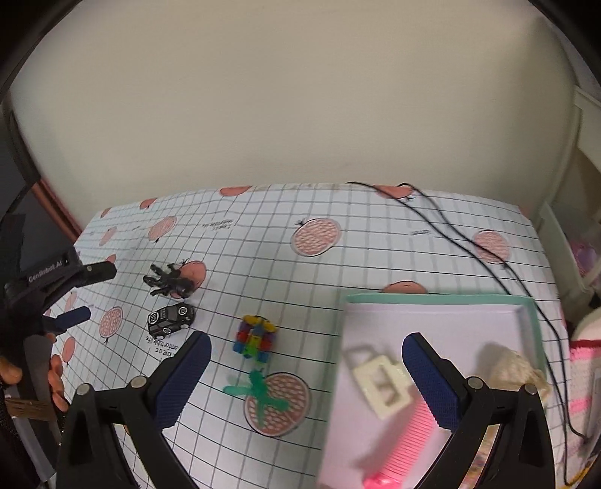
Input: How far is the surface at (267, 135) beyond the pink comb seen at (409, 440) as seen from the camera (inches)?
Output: 9.4 inches
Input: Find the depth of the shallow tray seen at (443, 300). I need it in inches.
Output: 8.0 inches
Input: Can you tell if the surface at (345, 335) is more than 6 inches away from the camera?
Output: yes
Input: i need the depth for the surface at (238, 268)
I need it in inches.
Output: 12.1 inches
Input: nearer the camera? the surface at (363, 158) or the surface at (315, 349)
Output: the surface at (315, 349)
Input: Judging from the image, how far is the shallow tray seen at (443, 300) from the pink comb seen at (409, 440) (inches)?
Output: 5.5 inches
